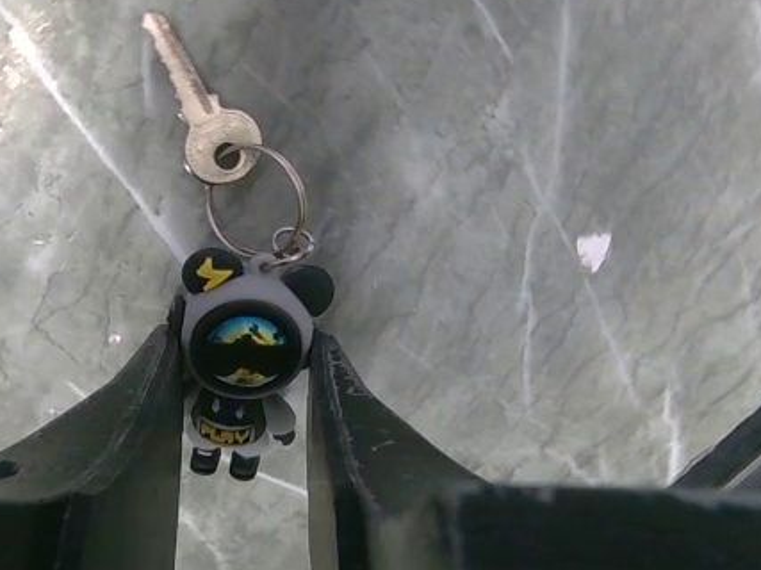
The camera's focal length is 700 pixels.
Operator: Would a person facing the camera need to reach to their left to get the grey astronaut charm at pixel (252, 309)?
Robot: No.
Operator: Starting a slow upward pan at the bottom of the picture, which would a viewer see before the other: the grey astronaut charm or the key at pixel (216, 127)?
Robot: The grey astronaut charm.
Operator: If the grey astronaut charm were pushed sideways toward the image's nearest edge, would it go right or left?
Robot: Left.
